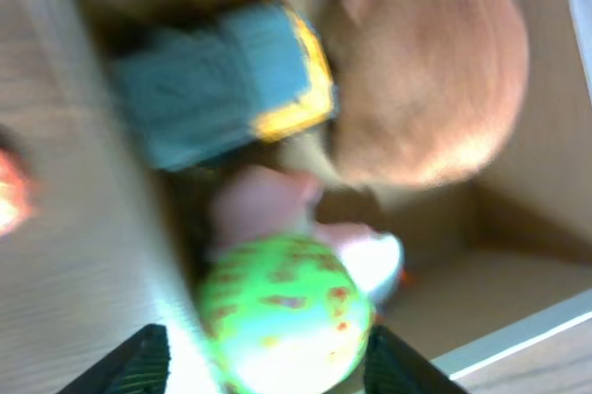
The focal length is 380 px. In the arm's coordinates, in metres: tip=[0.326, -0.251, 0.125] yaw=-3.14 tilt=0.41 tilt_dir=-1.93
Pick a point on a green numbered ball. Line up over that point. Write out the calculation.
Green numbered ball: pixel (286, 310)
Spot straight below the gripper: (240, 302)
Error right in the picture ≈ 0.016 m
Error up in the picture ≈ -0.002 m
Picture right, in the arm's axes = (cos(yaw), sin(yaw)) = (cos(-3.14), sin(-3.14)) = (-1.000, -0.002)
Picture up, in the arm's axes = (-sin(yaw), cos(yaw)) = (0.002, -1.000)
Move = error right × picture right + error up × picture up = 0.016 × (-1.000, -0.002) + (-0.002) × (0.002, -1.000) = (-0.016, 0.002) m
Target = tip + move = (0.326, -0.251) + (-0.016, 0.002) = (0.310, -0.249) m
Distance to move = √((-0.016)² + 0.002²) = 0.016 m
Lined up before moving (within 0.02 m)? 0.016 < 0.02, so yes
